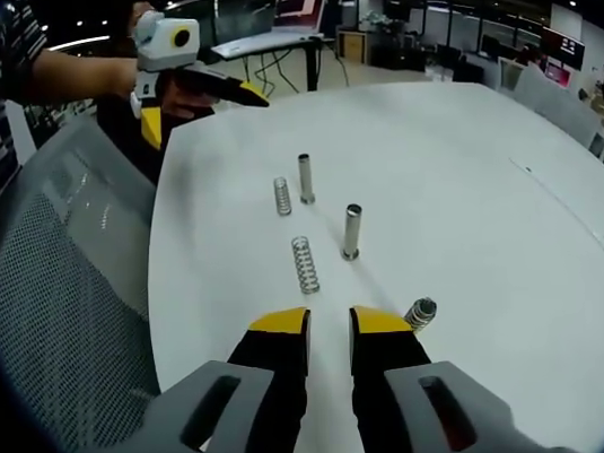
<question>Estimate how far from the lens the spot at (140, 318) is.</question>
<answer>19.6 centimeters</answer>
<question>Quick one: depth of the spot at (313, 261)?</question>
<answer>21.5 centimeters</answer>
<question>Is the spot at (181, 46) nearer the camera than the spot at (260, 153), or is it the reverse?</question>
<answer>the spot at (181, 46)</answer>
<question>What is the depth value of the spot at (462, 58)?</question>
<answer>280.4 centimeters</answer>
